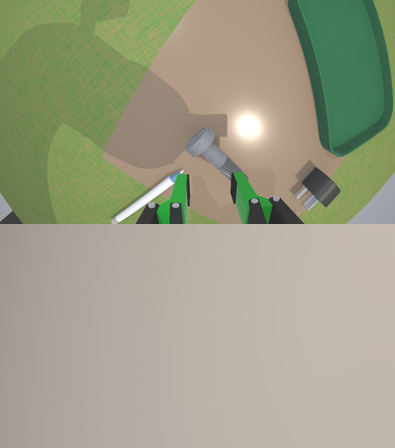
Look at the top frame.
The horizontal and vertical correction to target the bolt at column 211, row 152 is 0.002 metres right and 0.022 metres up.
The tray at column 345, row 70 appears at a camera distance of 0.172 metres.
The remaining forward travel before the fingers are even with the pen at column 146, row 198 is 0.035 metres.
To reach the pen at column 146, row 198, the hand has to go left.
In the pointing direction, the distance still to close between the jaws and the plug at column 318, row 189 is 0.007 metres.
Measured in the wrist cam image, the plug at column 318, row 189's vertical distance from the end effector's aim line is 0.027 metres down.
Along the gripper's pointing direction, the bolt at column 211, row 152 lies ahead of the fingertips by 0.020 metres.
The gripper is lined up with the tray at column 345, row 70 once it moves 0.174 metres right and 0.109 metres up.
